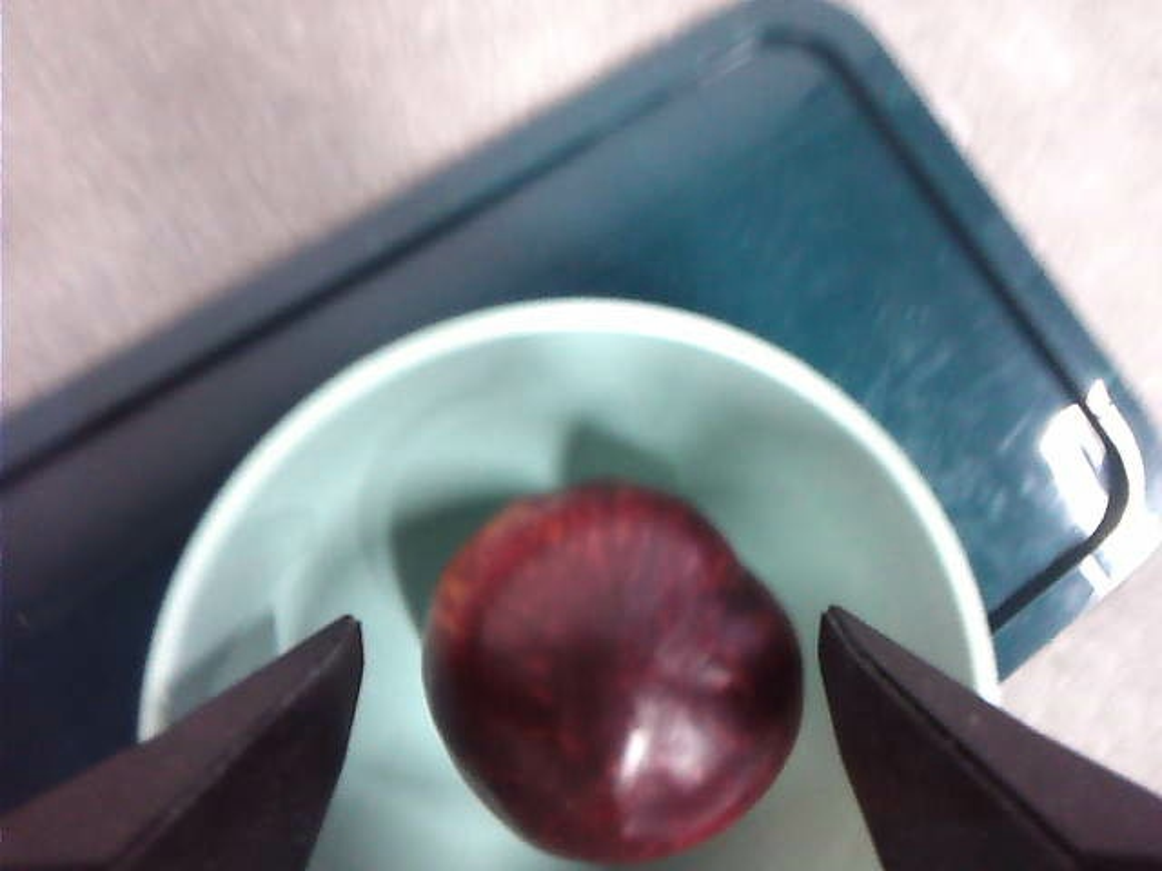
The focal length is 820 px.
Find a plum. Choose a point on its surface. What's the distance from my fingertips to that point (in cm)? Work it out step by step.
Where the fingertips would meet: at (601, 634), depth ≈ 12.3 cm
Plum: at (616, 694), depth ≈ 11.2 cm
Forward = object depth − fingertip depth = 11.2 − 12.3 = -1.1 cm
Right of the fingertips ≈ 0.2 cm
Down from the fingertips ≈ 0.6 cm
Distance = √(forward² + right² + down²) = √((-1.1)² + 0.2² + 0.6²) = 1.3 cm
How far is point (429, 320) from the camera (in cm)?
17.9
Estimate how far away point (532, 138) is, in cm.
18.9
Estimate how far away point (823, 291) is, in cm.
19.5
